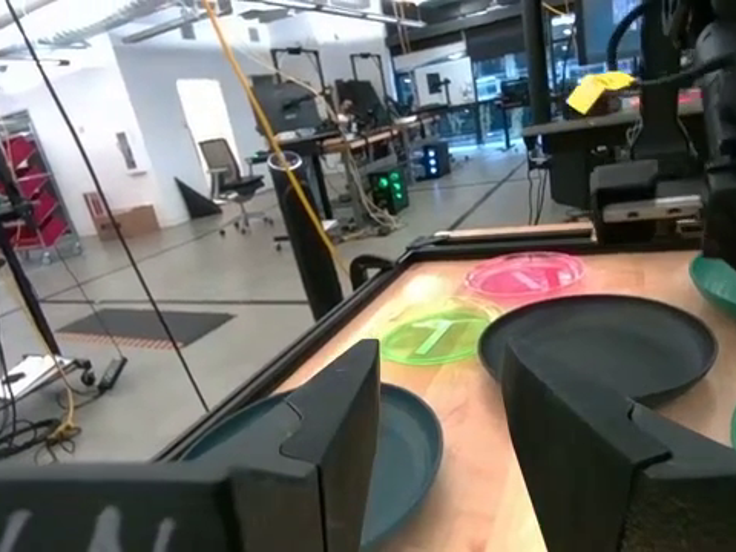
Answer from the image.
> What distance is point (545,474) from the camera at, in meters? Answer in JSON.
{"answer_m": 0.08}
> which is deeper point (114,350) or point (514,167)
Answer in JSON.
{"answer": "point (514,167)"}
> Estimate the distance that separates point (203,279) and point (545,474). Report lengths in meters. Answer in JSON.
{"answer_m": 4.56}
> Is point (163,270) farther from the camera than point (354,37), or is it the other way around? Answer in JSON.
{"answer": "point (354,37)"}
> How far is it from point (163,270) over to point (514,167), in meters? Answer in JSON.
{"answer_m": 4.03}
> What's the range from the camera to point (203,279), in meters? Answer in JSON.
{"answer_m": 4.41}
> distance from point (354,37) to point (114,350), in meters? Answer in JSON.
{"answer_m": 4.51}
